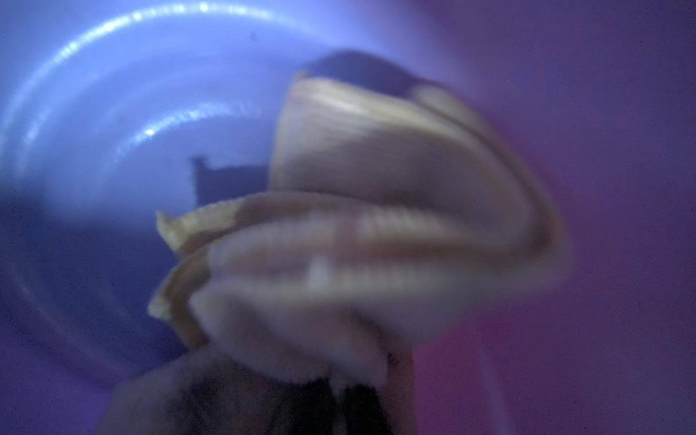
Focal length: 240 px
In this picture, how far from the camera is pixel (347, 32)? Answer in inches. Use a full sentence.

The z-distance from the camera to pixel (347, 32) is 2.5 inches.

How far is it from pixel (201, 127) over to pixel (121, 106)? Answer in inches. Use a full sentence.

From pixel (201, 127) to pixel (121, 106) it is 0.8 inches.

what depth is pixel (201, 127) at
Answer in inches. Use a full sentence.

The z-distance from the camera to pixel (201, 127) is 2.8 inches.

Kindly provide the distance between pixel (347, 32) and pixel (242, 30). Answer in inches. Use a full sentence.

distance from pixel (347, 32) to pixel (242, 30) is roughly 1.1 inches

